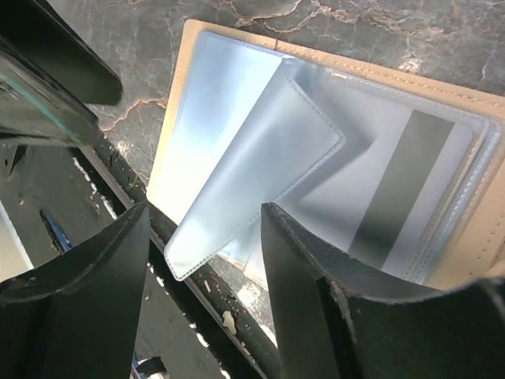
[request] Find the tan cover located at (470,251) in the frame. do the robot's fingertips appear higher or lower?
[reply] higher
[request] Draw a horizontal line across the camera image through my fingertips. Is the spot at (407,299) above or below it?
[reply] below
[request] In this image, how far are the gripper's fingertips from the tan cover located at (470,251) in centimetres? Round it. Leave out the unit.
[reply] 9
